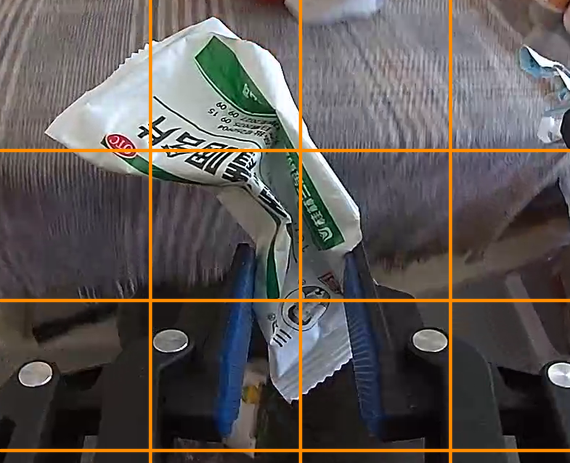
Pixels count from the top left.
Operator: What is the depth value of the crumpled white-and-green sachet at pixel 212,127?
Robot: 12.1 centimeters
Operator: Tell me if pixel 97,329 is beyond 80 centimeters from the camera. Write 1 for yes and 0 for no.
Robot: 0
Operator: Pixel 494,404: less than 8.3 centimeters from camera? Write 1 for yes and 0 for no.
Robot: 1
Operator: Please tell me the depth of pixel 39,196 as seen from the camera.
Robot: 17.9 centimeters
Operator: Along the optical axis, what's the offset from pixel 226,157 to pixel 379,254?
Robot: 22.5 centimeters
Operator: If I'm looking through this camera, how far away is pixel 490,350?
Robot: 58.7 centimeters
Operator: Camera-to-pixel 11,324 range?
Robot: 43.2 centimeters
